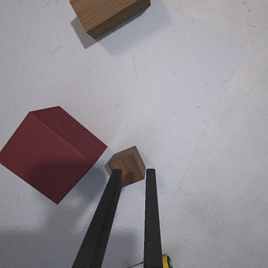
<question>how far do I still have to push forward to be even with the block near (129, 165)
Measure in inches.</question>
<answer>2.0 inches</answer>
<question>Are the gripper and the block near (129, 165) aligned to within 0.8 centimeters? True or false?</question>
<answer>false</answer>
